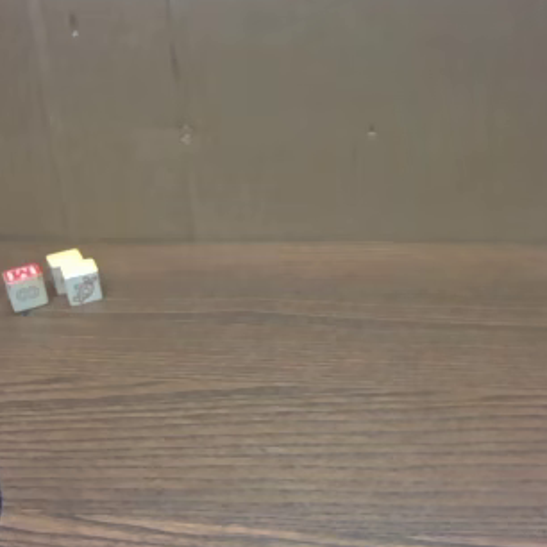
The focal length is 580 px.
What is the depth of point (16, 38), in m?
0.581
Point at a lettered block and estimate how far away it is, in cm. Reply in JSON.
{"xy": [22, 277], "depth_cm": 51.6}
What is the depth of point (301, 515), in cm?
30.9
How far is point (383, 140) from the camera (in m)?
0.581
